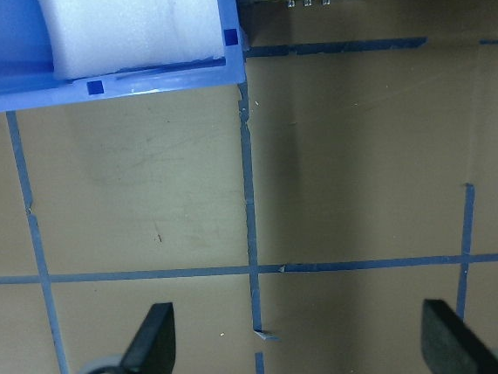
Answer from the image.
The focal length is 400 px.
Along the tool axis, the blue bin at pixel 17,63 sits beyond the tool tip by 0.185 metres.
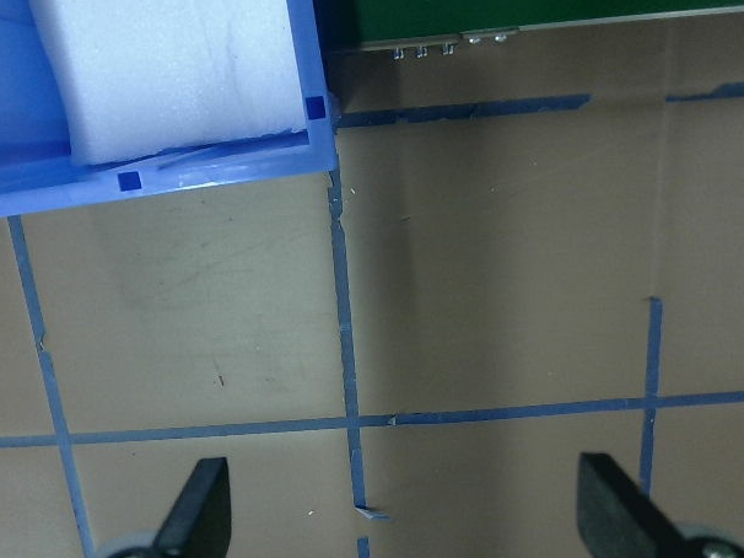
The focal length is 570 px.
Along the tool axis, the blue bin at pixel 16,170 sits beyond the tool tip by 0.181 metres.
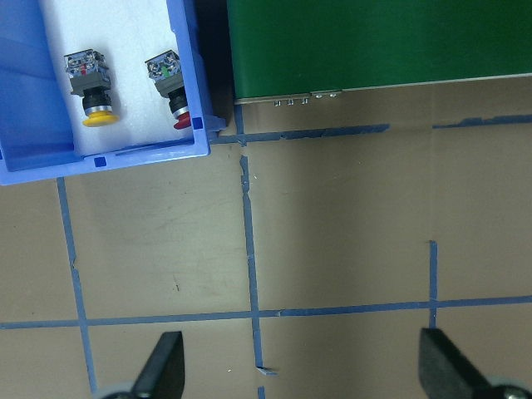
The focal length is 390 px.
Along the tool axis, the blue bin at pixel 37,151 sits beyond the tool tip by 0.251 metres.
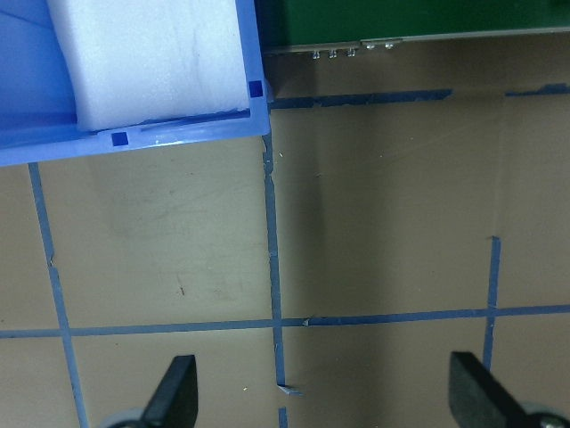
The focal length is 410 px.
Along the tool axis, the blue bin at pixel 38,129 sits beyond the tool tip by 0.183 metres.
